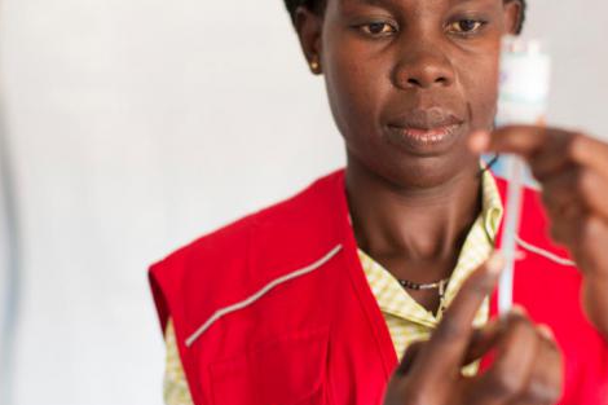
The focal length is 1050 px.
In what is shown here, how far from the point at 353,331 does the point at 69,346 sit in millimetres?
1344

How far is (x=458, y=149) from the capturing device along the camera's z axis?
953 millimetres

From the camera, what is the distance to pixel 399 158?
3.14 feet

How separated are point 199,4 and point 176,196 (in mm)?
400

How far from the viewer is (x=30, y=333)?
221 centimetres

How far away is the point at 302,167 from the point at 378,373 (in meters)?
1.25

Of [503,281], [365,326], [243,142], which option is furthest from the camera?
[243,142]

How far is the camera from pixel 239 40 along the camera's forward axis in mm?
2188

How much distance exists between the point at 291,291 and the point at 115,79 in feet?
4.12

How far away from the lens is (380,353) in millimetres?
958

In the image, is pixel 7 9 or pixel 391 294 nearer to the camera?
pixel 391 294

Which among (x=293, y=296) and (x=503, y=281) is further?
(x=293, y=296)

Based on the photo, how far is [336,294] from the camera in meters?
1.02

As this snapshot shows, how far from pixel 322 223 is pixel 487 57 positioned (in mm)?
261

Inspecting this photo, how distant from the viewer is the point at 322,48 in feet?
3.46

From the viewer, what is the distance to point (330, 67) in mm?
991

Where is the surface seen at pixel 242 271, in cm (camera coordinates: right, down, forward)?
(-6, 7, 109)

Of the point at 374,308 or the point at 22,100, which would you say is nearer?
the point at 374,308

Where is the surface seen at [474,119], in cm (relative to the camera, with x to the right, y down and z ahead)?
(15, -7, 93)

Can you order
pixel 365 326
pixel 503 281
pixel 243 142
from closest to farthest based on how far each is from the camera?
pixel 503 281, pixel 365 326, pixel 243 142

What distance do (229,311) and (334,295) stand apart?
0.11 meters

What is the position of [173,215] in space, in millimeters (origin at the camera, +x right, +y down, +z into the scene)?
(-272, 27, 2201)

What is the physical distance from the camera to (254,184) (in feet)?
7.16
